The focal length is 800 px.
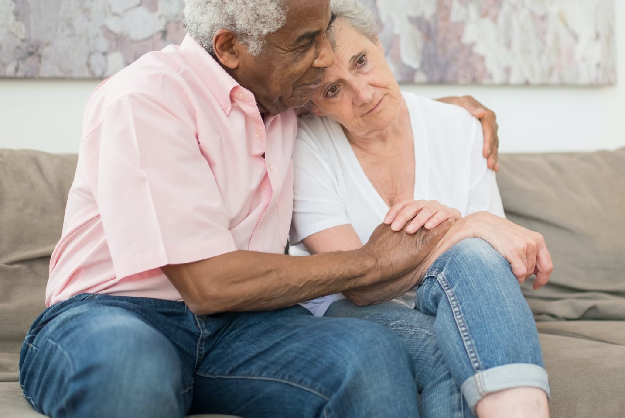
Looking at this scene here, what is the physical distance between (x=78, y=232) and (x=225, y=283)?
27 centimetres

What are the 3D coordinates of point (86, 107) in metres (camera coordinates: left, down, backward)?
(0.35, -0.16, -1.31)

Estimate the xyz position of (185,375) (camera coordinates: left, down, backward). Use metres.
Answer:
(0.19, 0.25, -1.21)

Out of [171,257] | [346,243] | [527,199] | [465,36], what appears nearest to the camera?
[171,257]

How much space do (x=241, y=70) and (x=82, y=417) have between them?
0.63 m

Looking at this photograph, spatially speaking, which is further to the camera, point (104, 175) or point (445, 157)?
point (445, 157)

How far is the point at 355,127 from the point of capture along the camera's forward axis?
1573mm

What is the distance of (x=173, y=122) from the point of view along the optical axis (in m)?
1.23

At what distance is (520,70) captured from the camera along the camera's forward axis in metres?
2.41

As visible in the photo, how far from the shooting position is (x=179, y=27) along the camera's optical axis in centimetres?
213

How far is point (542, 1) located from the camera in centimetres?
244

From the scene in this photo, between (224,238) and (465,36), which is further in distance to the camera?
(465,36)

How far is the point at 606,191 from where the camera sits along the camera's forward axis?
204 centimetres

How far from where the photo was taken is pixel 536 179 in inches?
79.5

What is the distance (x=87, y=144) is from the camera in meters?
1.26

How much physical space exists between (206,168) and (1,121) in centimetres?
103

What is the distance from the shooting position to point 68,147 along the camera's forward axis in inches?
83.0

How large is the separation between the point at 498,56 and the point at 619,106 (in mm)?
506

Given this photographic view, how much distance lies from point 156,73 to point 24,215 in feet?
1.97

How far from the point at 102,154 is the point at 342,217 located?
500 millimetres

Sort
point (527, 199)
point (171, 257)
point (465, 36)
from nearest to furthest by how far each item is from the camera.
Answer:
point (171, 257) < point (527, 199) < point (465, 36)

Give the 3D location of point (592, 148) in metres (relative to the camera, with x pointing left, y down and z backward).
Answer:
(-0.92, -0.20, -2.55)

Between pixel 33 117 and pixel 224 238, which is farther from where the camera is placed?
pixel 33 117
